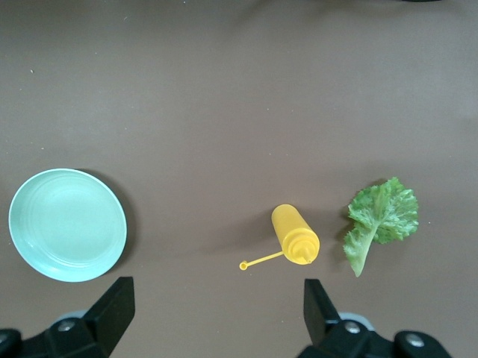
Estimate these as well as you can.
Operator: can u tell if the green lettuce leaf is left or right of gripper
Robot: right
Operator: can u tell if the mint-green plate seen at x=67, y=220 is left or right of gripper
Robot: left
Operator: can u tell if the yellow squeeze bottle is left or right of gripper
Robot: right
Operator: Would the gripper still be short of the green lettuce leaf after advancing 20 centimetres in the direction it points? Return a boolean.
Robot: true
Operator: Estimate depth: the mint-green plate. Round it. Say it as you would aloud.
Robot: fifty centimetres
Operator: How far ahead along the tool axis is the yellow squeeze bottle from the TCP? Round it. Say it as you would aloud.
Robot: nineteen centimetres
